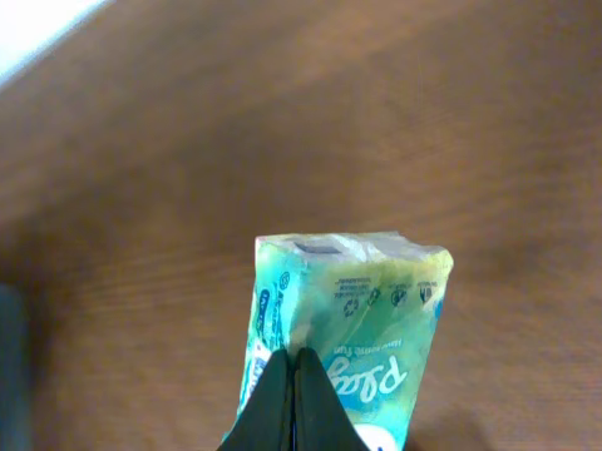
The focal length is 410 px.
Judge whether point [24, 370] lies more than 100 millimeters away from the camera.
yes
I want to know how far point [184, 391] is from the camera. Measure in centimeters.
About 25.2 centimeters from the camera.
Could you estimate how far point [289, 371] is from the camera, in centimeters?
It's about 8.1 centimeters away.
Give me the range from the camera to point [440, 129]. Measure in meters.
The camera is 0.185 meters from point [440, 129].
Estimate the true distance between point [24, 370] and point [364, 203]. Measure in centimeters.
Estimated: 32.8 centimeters.
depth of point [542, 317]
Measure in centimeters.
16.0 centimeters or so.
